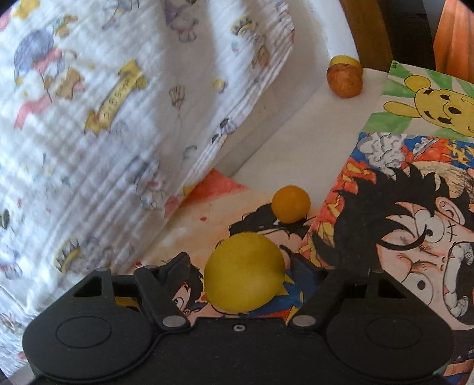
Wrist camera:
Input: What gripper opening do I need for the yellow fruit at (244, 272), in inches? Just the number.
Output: 2.2
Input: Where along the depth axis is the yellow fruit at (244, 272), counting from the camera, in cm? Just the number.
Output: 13.4
